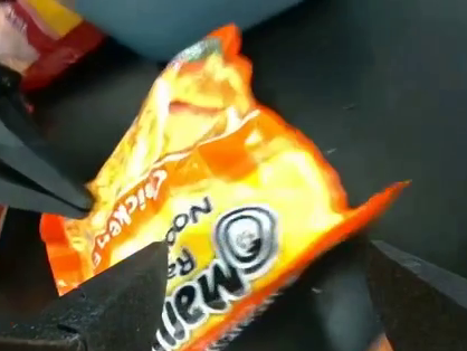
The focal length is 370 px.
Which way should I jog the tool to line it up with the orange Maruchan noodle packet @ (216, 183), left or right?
Left.
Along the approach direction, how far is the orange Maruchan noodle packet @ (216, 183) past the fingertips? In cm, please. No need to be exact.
3 cm.
